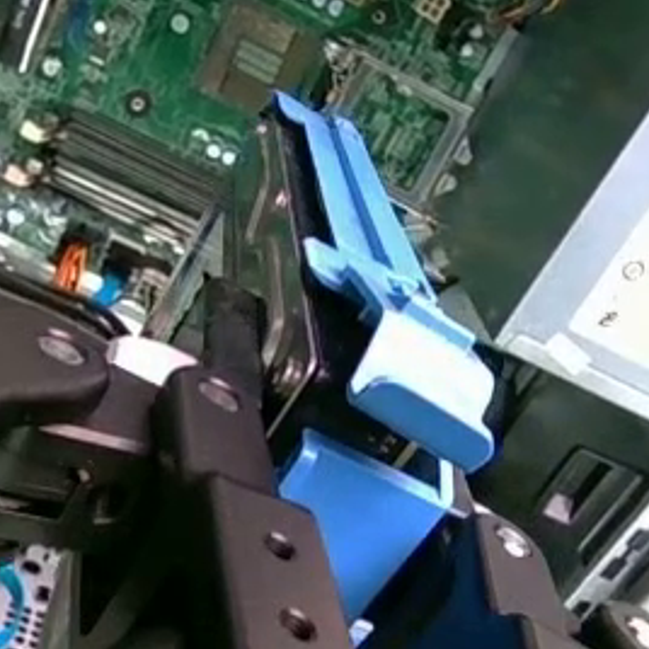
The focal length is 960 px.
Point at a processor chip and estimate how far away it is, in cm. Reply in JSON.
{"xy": [262, 54], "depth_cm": 39.6}
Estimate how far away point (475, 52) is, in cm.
39.4
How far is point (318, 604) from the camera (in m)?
0.085
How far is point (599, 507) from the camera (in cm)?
34.4
